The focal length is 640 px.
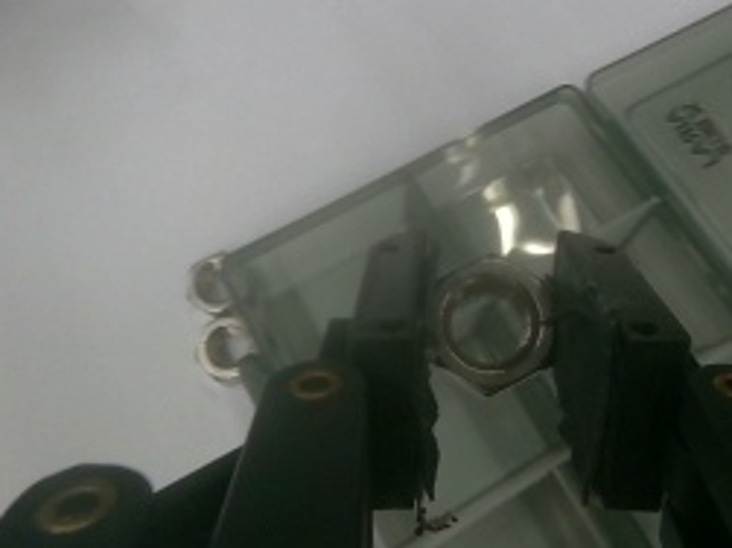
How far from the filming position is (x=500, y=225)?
0.698ft

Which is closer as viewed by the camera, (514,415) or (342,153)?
(514,415)

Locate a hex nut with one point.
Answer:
(491, 319)

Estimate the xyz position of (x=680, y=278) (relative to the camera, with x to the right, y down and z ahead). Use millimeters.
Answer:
(99, 1, 191)

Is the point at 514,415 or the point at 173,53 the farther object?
the point at 173,53

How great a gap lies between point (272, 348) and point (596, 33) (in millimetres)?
183

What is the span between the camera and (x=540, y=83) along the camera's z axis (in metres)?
0.249

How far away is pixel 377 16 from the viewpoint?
265 millimetres

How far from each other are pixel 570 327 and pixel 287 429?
1.76 inches

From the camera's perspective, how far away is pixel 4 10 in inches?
11.00

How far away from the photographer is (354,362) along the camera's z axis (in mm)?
79

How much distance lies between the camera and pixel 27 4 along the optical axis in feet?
0.918

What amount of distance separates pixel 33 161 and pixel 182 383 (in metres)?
0.108

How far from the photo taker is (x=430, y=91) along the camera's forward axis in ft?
0.826

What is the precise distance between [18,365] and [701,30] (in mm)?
274

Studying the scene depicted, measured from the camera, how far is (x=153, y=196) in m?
0.246

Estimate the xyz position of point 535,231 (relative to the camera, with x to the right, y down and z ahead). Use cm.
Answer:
(5.8, -1.4, 21.2)
